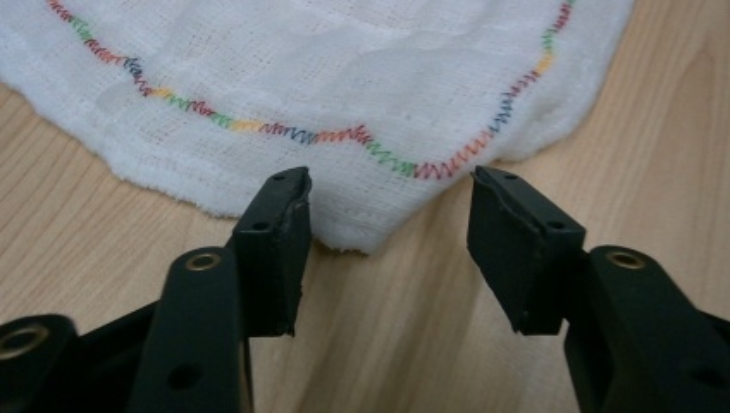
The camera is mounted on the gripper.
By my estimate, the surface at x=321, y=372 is 10 centimetres from the camera.
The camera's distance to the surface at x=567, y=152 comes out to 12 centimetres.
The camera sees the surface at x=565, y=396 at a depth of 10 centimetres.
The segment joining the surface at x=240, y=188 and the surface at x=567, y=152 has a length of 11 centimetres.
